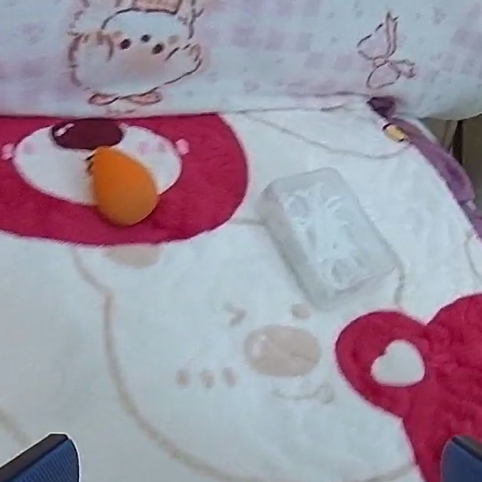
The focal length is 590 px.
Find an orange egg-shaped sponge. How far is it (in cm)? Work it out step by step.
Position in the image: (125, 192)
Endpoints: (118, 150), (131, 225)
Size in the image = √((131 - 118)² + (225 - 150)²) = 76 px
Real size ≈ 4.9 cm
Distance = focal length · real size / size in the image = 590 · 4.9 / 76 = 38.0 cm
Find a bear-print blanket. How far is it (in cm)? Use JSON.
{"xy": [261, 442], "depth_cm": 32.1}
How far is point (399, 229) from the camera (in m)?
0.435
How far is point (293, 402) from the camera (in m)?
0.340
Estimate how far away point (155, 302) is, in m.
0.344
